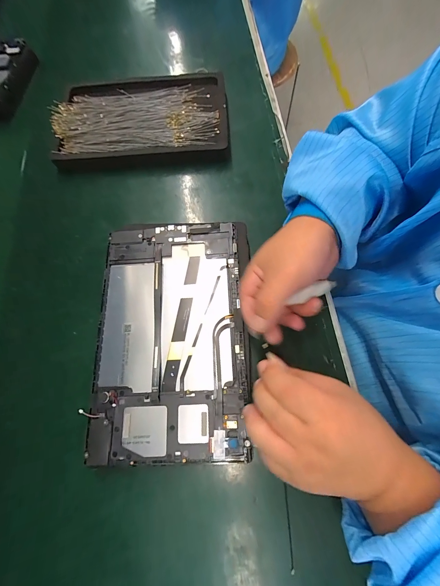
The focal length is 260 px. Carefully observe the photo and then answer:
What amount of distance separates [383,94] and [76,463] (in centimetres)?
46.0

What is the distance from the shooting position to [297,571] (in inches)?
8.45

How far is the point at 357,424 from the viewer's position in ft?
0.563

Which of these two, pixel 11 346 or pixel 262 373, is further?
pixel 11 346

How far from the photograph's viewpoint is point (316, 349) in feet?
0.907

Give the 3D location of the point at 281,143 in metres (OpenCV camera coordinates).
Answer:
(0.089, -0.216, 0.369)

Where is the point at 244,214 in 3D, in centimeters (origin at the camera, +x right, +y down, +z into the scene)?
(3.3, -10.3, 33.7)

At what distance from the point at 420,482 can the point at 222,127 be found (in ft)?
1.412

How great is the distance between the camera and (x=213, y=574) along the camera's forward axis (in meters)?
0.222

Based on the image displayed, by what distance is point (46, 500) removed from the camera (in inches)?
9.73

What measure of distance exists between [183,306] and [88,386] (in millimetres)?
131

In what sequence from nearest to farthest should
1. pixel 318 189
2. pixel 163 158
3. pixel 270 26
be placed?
pixel 318 189, pixel 163 158, pixel 270 26

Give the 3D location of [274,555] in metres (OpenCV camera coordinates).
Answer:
(0.047, 0.224, 0.219)

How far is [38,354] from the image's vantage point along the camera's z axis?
0.939ft

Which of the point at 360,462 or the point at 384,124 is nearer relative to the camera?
the point at 360,462

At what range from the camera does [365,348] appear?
0.284 m

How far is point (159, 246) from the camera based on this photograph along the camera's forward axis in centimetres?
29.3

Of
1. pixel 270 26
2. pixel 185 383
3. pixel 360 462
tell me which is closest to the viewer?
pixel 360 462

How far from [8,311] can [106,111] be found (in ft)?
1.024

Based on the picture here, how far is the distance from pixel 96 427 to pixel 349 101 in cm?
252.2

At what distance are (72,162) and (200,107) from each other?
0.203 m

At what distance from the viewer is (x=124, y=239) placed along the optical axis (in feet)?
0.975
